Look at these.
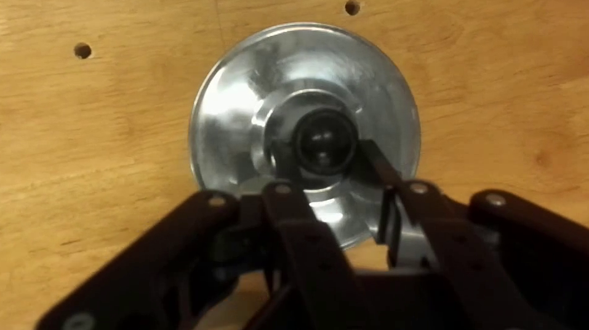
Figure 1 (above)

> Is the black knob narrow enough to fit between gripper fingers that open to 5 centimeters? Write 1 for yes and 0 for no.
1
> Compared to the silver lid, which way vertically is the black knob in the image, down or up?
down
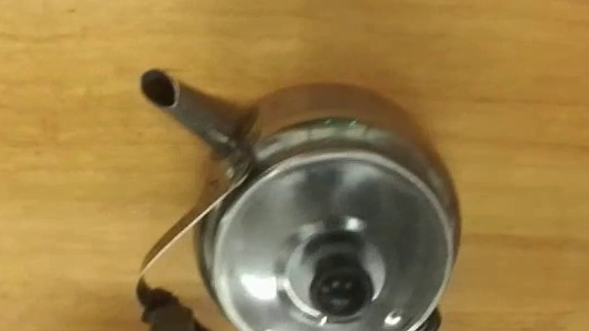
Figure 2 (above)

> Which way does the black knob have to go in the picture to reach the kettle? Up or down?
up
